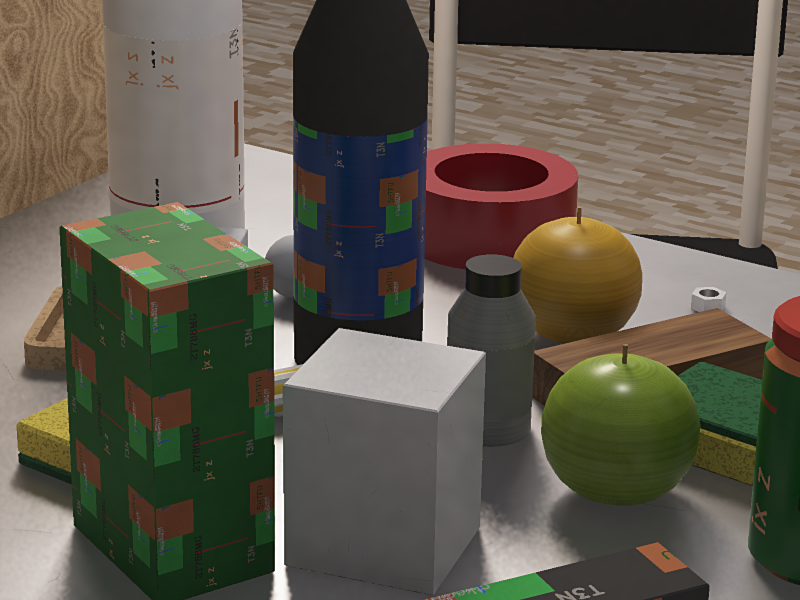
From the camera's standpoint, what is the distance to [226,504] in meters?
1.037

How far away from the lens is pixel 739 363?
1.257 meters

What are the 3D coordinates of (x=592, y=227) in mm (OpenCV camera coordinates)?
(114, -43, 1300)

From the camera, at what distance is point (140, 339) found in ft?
3.251

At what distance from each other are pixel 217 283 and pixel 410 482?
0.438 feet

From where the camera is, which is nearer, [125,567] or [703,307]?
[125,567]

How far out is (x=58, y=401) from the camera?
4.065 ft

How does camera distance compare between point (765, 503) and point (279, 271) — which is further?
point (279, 271)

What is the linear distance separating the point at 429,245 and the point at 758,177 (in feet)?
4.213

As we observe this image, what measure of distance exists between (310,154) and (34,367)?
0.209 m

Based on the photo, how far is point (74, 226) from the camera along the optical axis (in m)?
1.042

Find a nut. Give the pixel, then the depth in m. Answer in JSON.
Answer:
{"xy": [708, 299], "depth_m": 1.363}

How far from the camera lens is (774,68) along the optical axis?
2598 millimetres

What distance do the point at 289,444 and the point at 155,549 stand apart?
3.17 inches

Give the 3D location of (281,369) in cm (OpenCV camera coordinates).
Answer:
(-6.6, 3.9, 122.7)

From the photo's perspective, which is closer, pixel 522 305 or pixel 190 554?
pixel 190 554

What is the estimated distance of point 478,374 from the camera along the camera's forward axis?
106.7 centimetres

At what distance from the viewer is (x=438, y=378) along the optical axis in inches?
41.10
